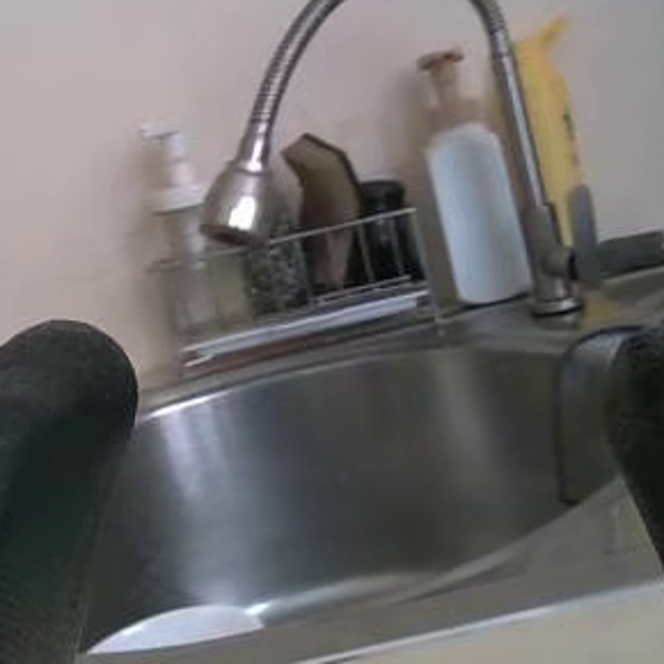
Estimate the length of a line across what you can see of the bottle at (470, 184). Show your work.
Physical span ≈ 18.6 cm
Edges: (440, 54), (498, 301)
Apparent span = sqrt((498 - 440)^2 + (301 - 54)^2) = 254 px
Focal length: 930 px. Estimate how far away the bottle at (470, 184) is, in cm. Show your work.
Depth = focal length * physical span / apparent span = 930 * 18.6 / 254 = 68.1 cm
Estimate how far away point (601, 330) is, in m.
0.537
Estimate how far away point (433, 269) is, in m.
0.693
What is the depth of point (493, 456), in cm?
58.7
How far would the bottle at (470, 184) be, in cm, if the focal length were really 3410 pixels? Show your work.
Depth = focal length * physical span / apparent span = 3410 * 18.6 / 254 = 249.7 cm
